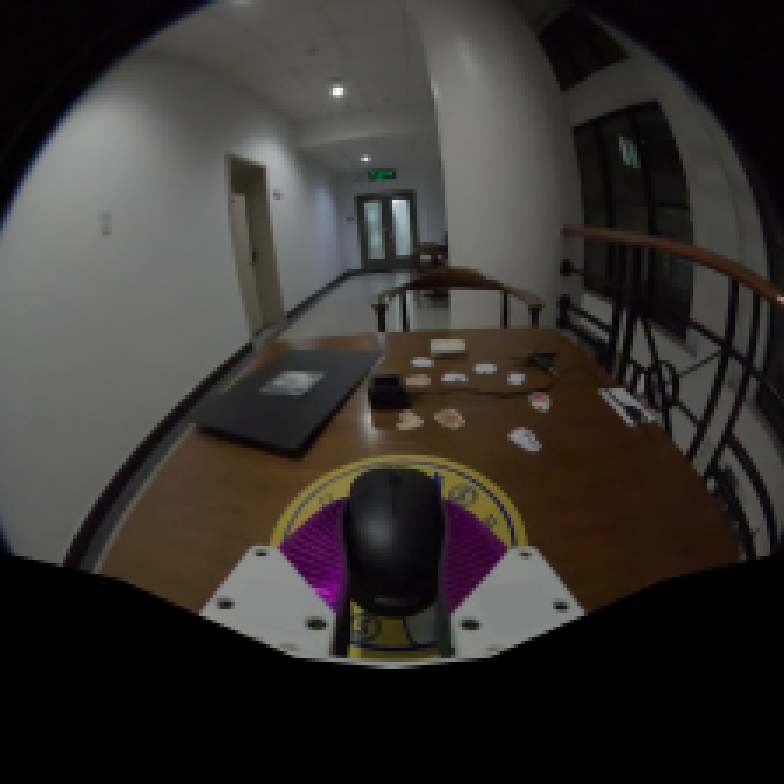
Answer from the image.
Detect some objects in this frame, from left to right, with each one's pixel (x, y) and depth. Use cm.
1. black laptop: [285, 404]; 43.0 cm
2. yellow round mat: [372, 635]; 16.0 cm
3. small black box: [386, 390]; 41.3 cm
4. white box: [439, 348]; 57.1 cm
5. wooden chair: [460, 278]; 127.4 cm
6. white sticker: [526, 439]; 33.9 cm

